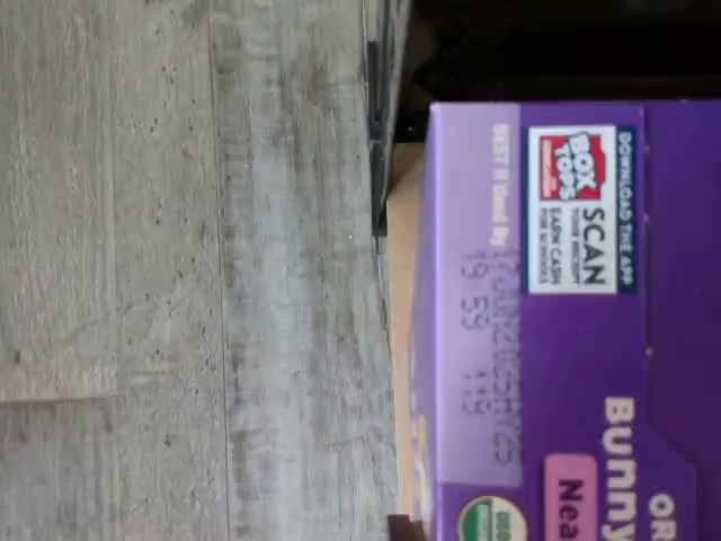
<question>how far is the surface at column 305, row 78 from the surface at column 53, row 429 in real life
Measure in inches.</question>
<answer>9.3 inches</answer>
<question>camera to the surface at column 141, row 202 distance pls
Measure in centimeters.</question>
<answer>37.5 centimeters</answer>
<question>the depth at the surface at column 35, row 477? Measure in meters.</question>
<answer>0.362 meters</answer>
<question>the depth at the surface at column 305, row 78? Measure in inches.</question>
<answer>15.1 inches</answer>
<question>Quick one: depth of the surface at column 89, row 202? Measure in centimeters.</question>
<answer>37.5 centimeters</answer>
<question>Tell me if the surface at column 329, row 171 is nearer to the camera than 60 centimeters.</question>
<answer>yes</answer>
